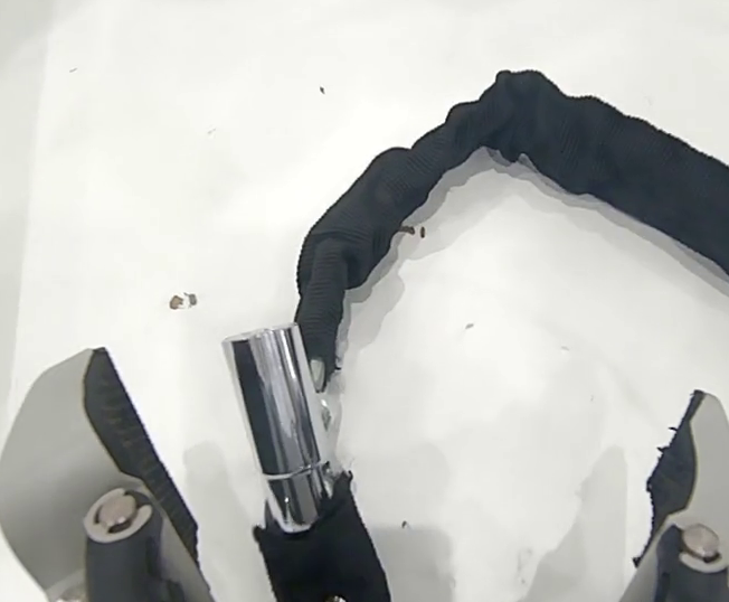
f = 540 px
In this photo, of the spot at column 215, row 252 and the spot at column 698, row 473, the one closer to the camera is the spot at column 698, row 473.
The picture puts the spot at column 310, row 156 at a depth of 21.7 centimetres.
The distance between the lens and the spot at column 322, row 574 is 12.5 centimetres.
The spot at column 585, row 508 lies at roughly 14.1 centimetres from the camera.
The camera sees the spot at column 141, row 347 at a depth of 18.4 centimetres.
Judging by eye, the spot at column 720, row 478 is 8.6 centimetres from the camera.
As the crow flies, the spot at column 141, row 347 to the spot at column 322, row 574 is 10.1 centimetres.
The straight-line distance between the spot at column 720, row 478 and the spot at column 215, row 252 is 17.0 centimetres.
